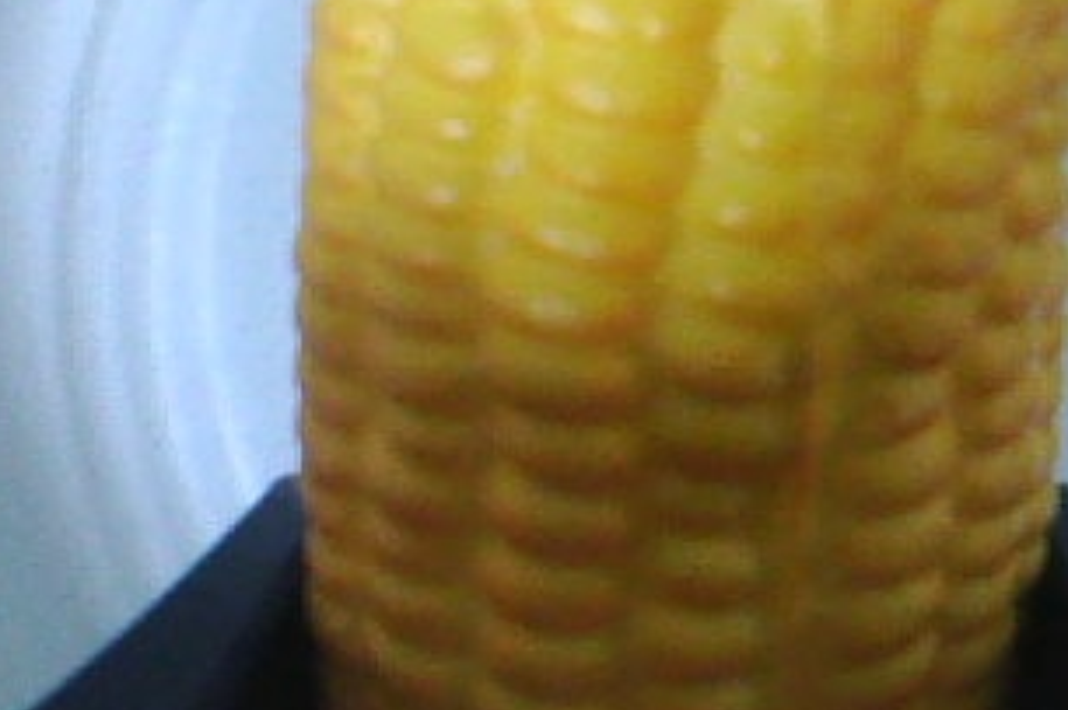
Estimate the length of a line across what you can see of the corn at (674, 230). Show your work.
Real span ≈ 4.1 cm
Opposite edges: (306, 224), (1062, 237)
Span in the image = √((1062 − 306)² + (237 − 224)²) = 756 px
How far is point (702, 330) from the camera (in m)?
0.085
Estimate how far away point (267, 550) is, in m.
0.100
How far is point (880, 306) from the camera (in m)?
0.088
